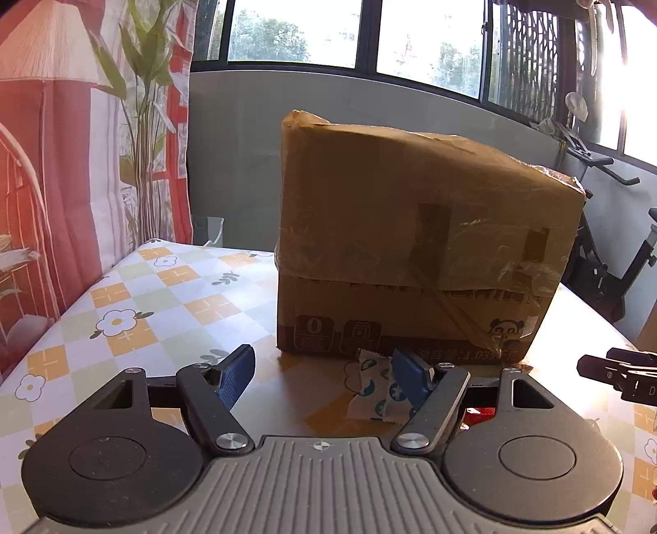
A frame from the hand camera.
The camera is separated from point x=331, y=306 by two hundred sixty-nine millimetres.
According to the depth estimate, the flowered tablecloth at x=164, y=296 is three hundred sixty-nine millimetres from the camera.
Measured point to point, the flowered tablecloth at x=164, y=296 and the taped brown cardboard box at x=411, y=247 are three hundred eleven millimetres apart.
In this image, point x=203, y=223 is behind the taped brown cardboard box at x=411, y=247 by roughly eight hundred fifty-six millimetres.
